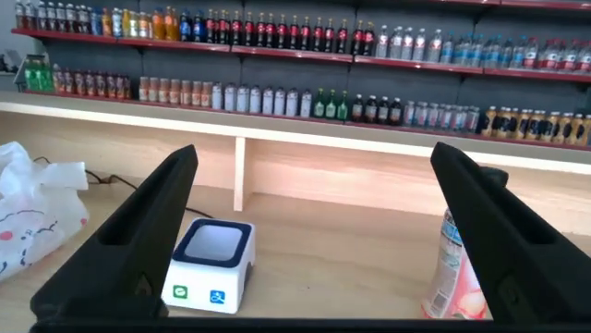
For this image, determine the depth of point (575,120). 1.64 m
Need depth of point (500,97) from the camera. 1.83 m
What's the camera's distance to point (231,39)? 1.92 m
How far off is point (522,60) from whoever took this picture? 1.69 m
